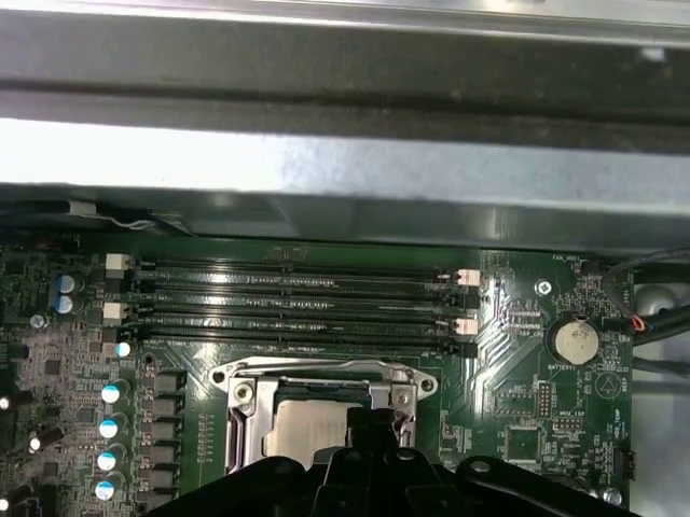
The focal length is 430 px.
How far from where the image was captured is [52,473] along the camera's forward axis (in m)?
0.188

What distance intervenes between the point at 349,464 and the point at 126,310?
0.118 m

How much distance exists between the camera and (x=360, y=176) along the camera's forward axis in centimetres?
4.7

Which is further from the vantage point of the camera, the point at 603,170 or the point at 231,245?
the point at 231,245

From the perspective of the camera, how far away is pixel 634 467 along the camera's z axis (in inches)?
7.49

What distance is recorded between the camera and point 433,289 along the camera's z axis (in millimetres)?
192

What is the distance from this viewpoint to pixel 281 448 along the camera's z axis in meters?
0.184

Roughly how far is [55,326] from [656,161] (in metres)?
0.222

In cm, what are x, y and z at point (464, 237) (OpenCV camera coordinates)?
(5.1, -1.1, 18.1)

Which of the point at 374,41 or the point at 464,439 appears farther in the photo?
the point at 464,439

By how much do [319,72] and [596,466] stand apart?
22.3 cm

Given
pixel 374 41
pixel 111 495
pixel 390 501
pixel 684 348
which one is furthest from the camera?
pixel 684 348

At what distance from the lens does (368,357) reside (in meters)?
0.192

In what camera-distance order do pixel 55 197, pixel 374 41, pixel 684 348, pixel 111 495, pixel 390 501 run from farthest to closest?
1. pixel 684 348
2. pixel 111 495
3. pixel 55 197
4. pixel 390 501
5. pixel 374 41

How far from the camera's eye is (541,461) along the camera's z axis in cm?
19.5

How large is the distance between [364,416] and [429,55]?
4.62 inches

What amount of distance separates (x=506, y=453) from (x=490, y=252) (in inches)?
3.64

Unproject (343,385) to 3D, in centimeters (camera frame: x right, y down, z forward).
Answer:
(0.0, 5.4, 18.8)

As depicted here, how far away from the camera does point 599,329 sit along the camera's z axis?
19.7 cm

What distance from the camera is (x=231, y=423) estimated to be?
0.187 meters

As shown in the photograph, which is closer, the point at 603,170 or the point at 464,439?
the point at 603,170

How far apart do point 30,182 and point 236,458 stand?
0.169 meters

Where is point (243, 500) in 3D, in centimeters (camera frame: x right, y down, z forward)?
(-2.2, 5.3, 9.5)
